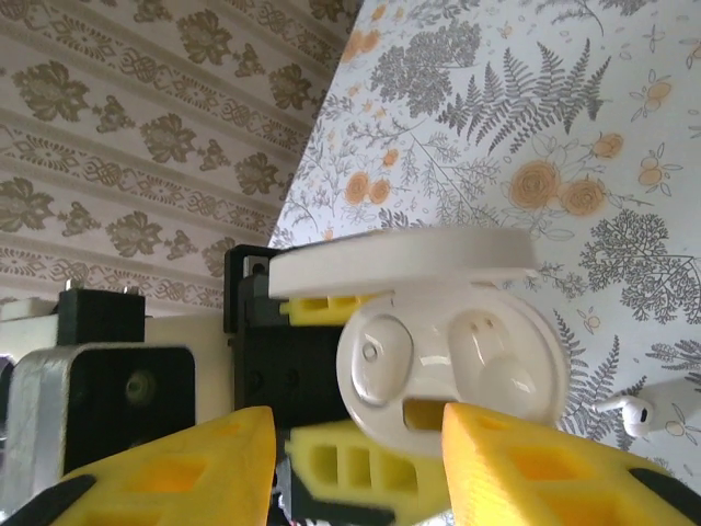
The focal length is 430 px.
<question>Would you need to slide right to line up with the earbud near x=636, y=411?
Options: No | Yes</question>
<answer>Yes</answer>
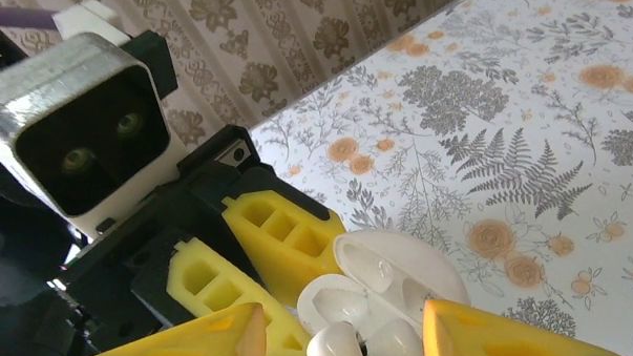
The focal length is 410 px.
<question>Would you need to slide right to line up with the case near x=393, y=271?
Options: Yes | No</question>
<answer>Yes</answer>
